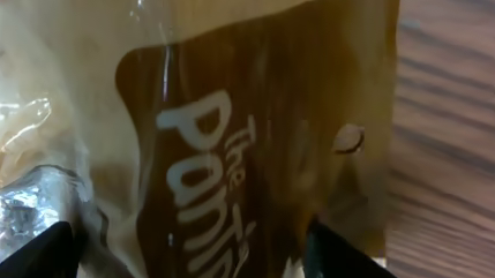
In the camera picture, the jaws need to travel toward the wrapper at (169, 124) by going up.
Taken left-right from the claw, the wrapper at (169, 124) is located 0.5 cm to the left.
